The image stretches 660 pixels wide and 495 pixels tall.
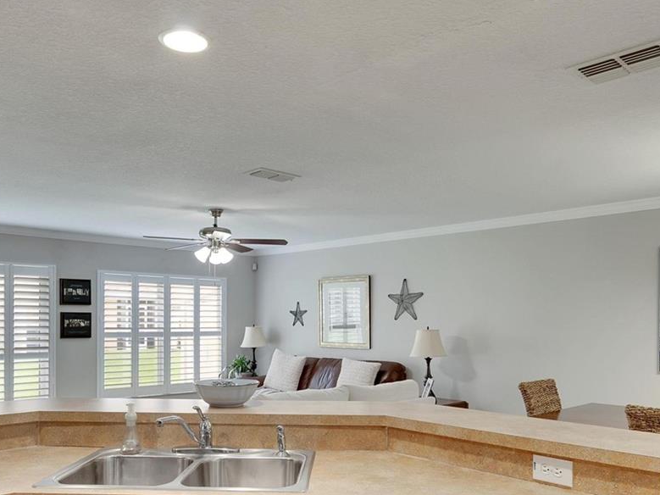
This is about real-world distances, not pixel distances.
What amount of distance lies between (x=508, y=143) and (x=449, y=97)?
83cm

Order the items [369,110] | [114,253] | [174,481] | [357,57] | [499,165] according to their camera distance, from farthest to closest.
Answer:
[114,253] > [499,165] > [369,110] > [357,57] > [174,481]

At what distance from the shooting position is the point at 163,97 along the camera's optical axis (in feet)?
9.42

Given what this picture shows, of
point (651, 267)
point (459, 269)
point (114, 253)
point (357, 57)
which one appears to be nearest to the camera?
point (357, 57)

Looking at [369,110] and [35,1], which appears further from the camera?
[369,110]

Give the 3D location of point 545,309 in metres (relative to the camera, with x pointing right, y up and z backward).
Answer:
(1.99, -0.60, -5.67)

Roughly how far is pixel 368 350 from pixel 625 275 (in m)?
3.09

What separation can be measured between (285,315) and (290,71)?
239 inches

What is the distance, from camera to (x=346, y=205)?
538 centimetres

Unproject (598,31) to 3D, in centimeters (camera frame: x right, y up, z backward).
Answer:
(92, 72, -222)

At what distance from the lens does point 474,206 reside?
540 cm

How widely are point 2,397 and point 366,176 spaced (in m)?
4.82

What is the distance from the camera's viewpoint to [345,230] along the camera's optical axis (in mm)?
6811

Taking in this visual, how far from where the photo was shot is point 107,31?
88.6 inches

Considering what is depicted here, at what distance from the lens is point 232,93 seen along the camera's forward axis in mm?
2825

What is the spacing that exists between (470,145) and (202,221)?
3255 millimetres

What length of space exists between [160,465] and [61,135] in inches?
77.4

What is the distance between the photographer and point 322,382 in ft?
23.9

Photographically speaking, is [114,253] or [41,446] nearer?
[41,446]

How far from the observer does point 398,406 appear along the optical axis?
2.66 metres

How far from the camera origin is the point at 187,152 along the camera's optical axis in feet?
12.3

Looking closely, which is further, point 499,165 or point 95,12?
point 499,165

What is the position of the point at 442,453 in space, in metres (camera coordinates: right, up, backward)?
(0.43, -0.79, -2.27)
